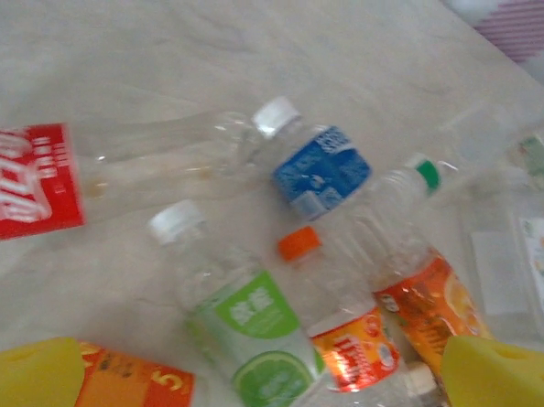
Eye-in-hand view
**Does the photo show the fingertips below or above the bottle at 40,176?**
Below

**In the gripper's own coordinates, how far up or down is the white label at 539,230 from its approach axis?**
Down 0.081 m

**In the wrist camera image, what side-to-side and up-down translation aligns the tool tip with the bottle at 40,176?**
Left 0.112 m, up 0.013 m

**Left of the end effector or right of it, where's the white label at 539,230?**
Right

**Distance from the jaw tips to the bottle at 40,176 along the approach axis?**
0.106 m

